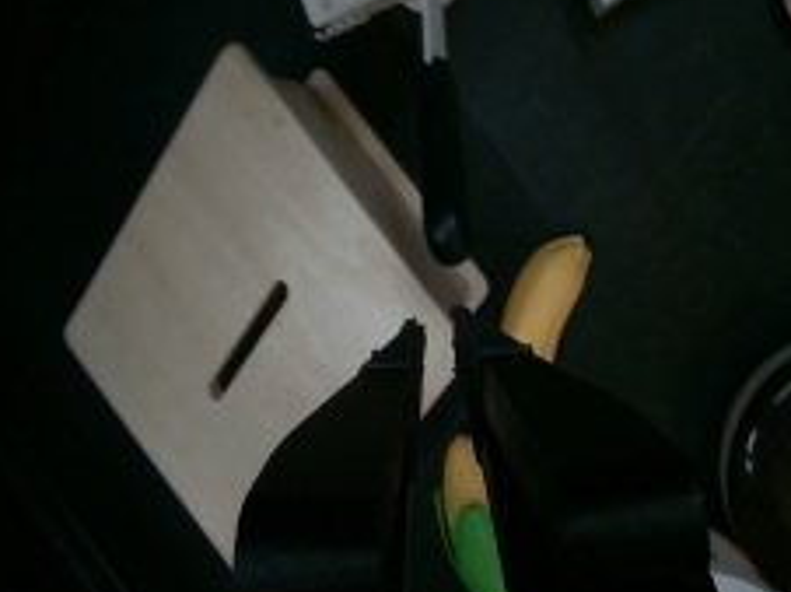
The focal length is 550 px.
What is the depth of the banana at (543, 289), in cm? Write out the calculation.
Physical size ≈ 3.2 cm
Edge pixels: (519, 280), (574, 302)
Size in the image = √((574 − 519)² + (302 − 280)²) = 59 px
Depth = focal length × physical size ÷ size in the image = 550 × 3.2 ÷ 59 = 29.8 cm
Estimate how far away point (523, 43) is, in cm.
32.1
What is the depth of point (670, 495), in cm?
7.2
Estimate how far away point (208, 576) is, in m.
0.412
